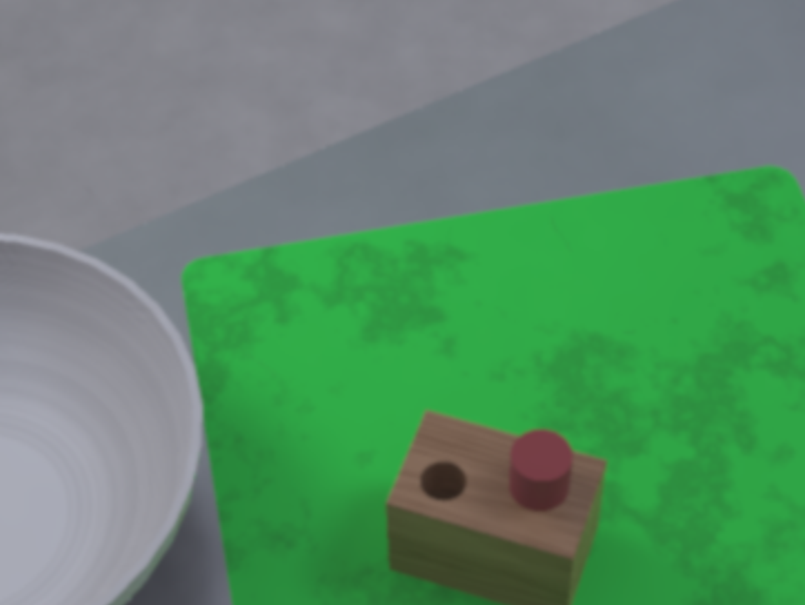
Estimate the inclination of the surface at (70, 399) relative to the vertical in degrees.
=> 58
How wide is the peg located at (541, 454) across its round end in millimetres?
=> 20
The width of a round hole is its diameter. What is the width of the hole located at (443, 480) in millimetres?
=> 15
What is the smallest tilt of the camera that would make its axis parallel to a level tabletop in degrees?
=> 51
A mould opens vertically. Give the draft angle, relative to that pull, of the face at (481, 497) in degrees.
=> 90
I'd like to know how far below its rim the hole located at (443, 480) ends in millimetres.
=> 18
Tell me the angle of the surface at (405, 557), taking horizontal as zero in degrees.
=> 90
